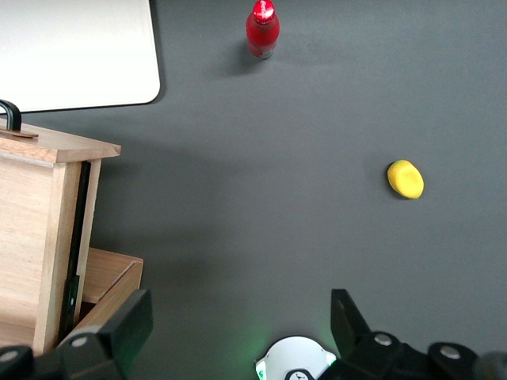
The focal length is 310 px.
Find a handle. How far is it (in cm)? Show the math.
Location: (13, 112)
Edges: (8, 102), (16, 130)
Span in the image = √((16 − 8)² + (130 − 102)²) = 29 px
True span ≈ 3.2 cm
Distance from the camera = focal length × true span ÷ span in the image = 310 × 3.2 ÷ 29 = 34.2 cm
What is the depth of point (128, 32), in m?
0.564
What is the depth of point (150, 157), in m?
0.612
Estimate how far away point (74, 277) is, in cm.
42.0
